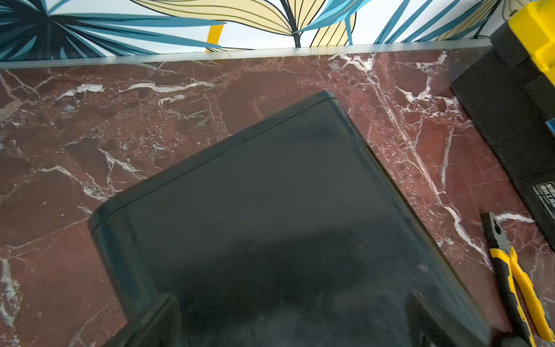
nearer the camera, the surface at 252,312 or the surface at 455,69 = The surface at 252,312.
more distant: the surface at 335,299 or the surface at 291,139 = The surface at 291,139.
more distant of the surface at 397,204 / the surface at 300,20 = The surface at 300,20.
the surface at 351,10 observed depth = 39.9 centimetres.
true distance the surface at 455,69 to the surface at 300,20 = 33.5 centimetres.
